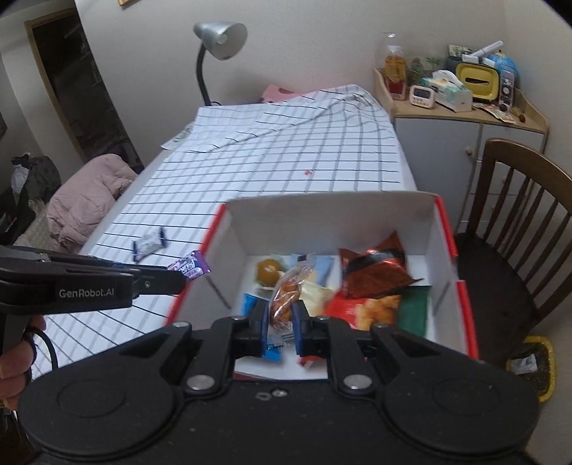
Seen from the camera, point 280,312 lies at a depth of fourteen centimetres.
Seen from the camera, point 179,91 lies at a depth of one hundred one centimetres.
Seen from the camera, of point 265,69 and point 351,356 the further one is point 265,69.
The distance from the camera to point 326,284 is thirty-five centimetres.
